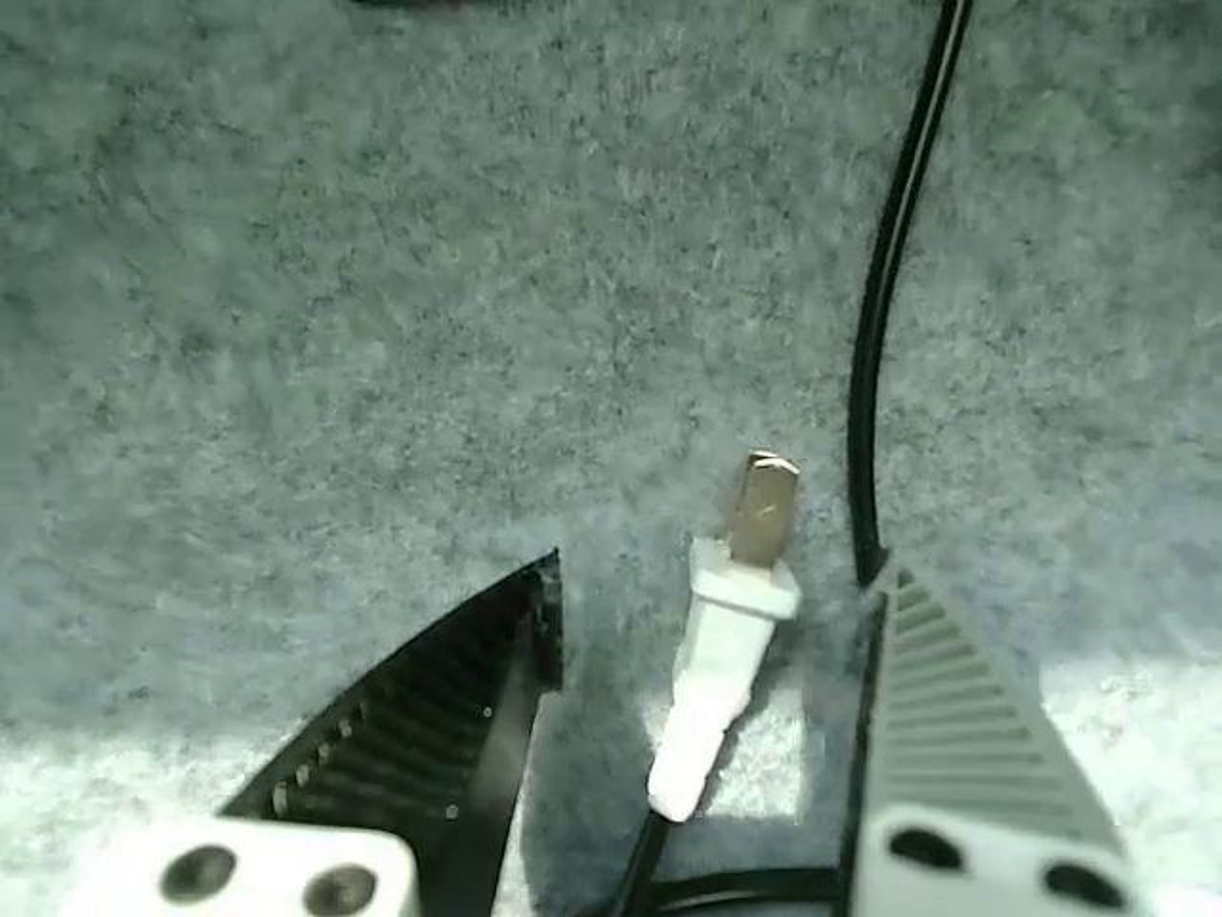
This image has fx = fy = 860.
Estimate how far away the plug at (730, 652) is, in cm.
13.5
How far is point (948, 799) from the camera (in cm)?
8.1
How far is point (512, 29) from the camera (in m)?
0.124
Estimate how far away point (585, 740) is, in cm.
13.6
